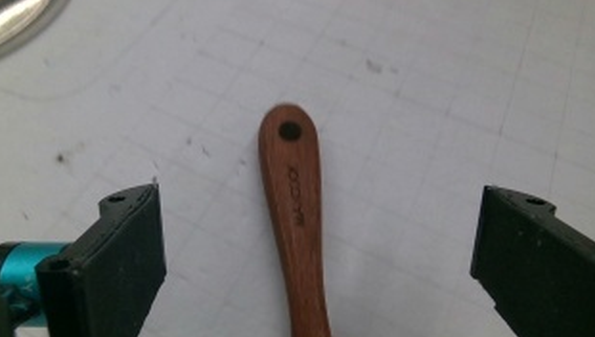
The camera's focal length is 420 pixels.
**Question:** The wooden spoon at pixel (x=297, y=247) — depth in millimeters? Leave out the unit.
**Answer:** 144

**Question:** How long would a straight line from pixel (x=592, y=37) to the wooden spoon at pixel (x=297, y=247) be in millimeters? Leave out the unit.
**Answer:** 202

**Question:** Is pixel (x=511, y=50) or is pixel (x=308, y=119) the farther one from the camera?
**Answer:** pixel (x=511, y=50)

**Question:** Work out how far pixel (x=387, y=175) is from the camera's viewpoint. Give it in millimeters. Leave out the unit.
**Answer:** 174

